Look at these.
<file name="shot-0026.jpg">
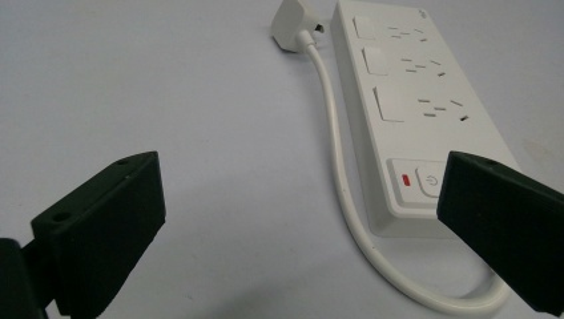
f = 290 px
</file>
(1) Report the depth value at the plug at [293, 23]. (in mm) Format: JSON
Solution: {"answer_mm": 229}
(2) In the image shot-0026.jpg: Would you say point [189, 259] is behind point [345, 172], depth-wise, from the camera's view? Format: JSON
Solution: {"answer": false}
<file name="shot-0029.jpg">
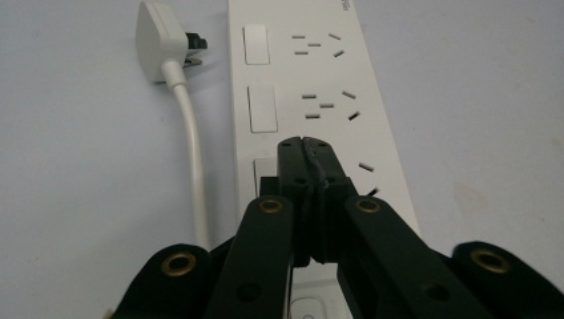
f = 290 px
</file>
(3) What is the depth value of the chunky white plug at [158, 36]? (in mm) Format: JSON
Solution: {"answer_mm": 152}
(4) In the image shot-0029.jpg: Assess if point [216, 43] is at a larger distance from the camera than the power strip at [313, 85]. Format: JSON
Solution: {"answer": true}
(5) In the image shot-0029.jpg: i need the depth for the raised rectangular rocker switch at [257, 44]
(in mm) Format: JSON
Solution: {"answer_mm": 171}
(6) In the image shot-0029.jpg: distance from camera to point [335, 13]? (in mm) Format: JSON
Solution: {"answer_mm": 190}
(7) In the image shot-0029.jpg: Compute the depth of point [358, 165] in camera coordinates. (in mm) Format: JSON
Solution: {"answer_mm": 148}
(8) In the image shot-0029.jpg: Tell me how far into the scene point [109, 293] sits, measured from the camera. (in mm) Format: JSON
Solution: {"answer_mm": 134}
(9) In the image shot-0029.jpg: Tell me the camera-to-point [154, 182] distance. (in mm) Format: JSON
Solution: {"answer_mm": 157}
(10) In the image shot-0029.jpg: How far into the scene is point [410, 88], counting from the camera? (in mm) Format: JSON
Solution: {"answer_mm": 203}
